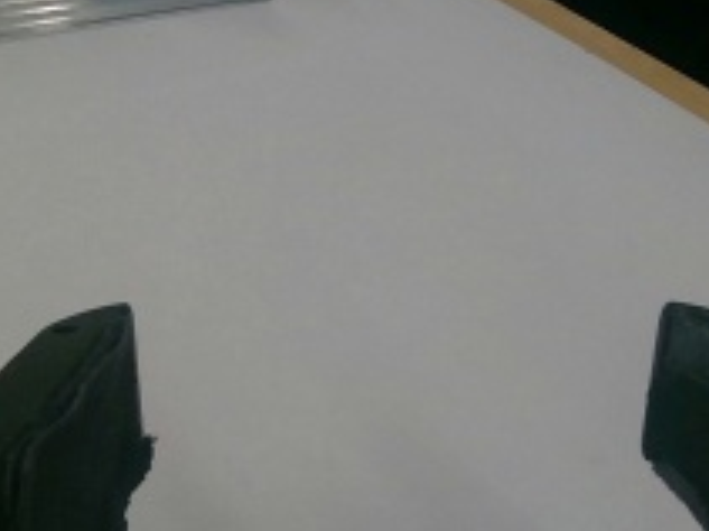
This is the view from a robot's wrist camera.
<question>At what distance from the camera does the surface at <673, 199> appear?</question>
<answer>I'd say 33.0 cm.</answer>
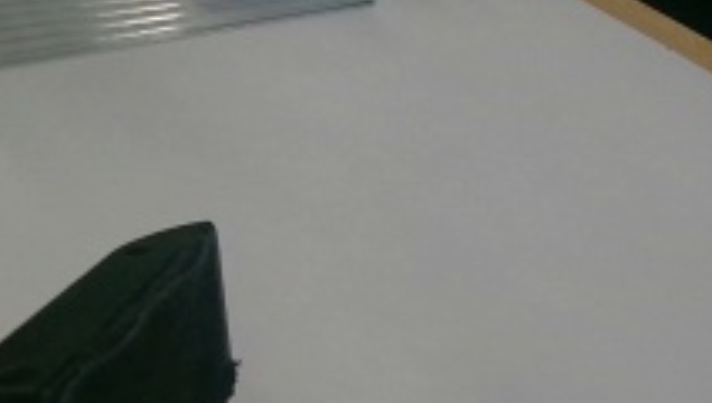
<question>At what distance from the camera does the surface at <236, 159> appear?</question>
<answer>I'd say 28.8 cm.</answer>
